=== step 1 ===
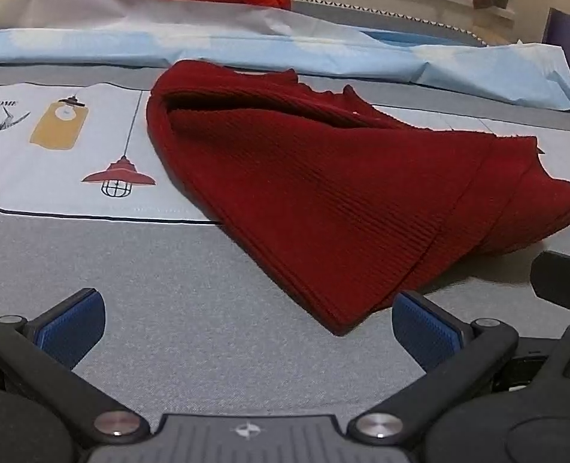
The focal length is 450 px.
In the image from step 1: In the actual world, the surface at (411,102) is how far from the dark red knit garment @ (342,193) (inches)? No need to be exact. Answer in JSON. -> {"value_in": 16}
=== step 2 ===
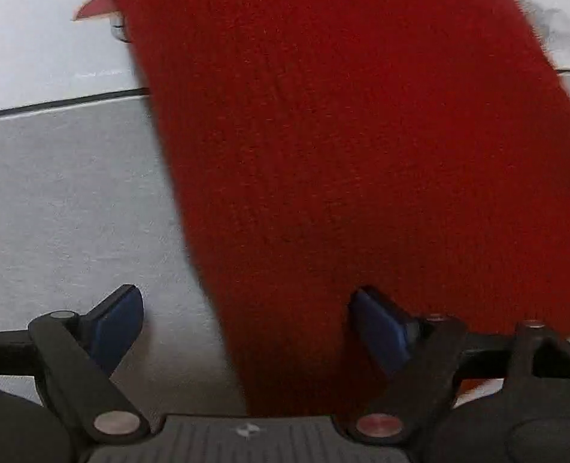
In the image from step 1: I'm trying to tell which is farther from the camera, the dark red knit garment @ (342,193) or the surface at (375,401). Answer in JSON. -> {"value": "dark red knit garment @ (342,193)"}
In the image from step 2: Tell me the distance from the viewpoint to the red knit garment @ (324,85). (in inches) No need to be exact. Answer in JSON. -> {"value_in": 7}
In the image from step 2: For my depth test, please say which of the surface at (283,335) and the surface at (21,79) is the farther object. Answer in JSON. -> {"value": "surface at (21,79)"}
